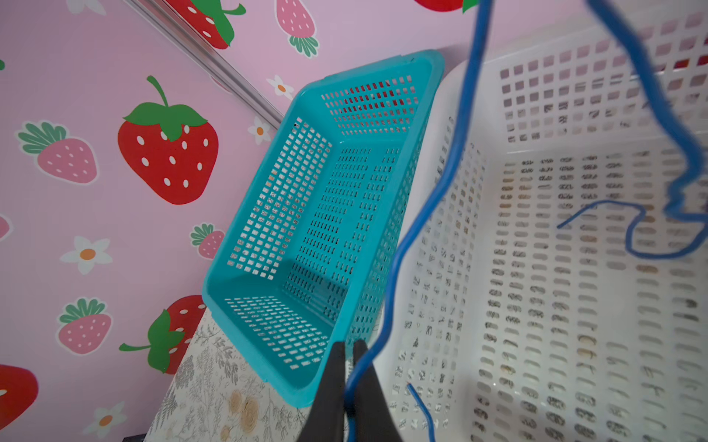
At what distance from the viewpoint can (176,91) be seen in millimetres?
490

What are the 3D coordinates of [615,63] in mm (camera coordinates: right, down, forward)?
(200, -107, 186)

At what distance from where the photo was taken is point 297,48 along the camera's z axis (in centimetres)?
41.7

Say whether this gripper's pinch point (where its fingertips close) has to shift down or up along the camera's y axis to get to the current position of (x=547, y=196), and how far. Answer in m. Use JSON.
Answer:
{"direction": "up", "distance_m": 0.068}

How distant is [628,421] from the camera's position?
162mm

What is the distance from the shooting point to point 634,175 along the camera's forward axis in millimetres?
208

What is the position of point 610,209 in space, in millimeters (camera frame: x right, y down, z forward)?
(220, -5, 209)

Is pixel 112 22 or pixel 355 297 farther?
pixel 112 22

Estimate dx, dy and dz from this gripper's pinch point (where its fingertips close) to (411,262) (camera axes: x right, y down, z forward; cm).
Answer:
(4.9, -1.6, 10.1)

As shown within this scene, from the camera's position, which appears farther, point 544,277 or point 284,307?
point 284,307

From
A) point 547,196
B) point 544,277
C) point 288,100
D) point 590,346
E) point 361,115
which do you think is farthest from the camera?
point 288,100

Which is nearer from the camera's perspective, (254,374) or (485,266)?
(485,266)

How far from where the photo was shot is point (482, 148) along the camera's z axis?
268 mm

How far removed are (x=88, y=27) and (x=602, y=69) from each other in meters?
0.670

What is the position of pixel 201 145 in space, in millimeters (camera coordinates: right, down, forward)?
(-321, -141, 536)

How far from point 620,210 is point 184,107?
0.666m

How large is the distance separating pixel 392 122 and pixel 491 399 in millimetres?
321

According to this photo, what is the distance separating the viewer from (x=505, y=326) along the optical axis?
8.61 inches

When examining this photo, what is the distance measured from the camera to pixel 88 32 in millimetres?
396

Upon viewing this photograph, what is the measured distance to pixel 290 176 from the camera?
41.8cm

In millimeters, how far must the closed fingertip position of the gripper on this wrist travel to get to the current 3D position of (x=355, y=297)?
111

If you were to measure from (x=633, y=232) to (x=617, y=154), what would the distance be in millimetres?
70

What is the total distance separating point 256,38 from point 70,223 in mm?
426

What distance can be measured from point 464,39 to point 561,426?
359mm

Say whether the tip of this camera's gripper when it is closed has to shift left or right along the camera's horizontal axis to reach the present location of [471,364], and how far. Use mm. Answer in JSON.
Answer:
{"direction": "right", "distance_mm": 110}

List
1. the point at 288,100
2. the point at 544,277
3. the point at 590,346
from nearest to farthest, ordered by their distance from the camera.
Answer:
the point at 590,346 → the point at 544,277 → the point at 288,100

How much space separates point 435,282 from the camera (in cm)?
21.0
